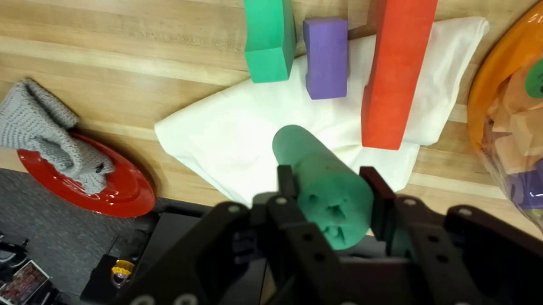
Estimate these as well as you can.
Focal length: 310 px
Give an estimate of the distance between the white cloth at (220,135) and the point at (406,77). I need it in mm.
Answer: About 253 millimetres apart.
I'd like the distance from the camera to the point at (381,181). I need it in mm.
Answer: 150 millimetres.
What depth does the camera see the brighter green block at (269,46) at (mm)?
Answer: Its depth is about 284 millimetres.
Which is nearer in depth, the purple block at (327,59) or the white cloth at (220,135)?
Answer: That would be the purple block.
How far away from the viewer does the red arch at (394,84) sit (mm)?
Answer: About 267 millimetres.
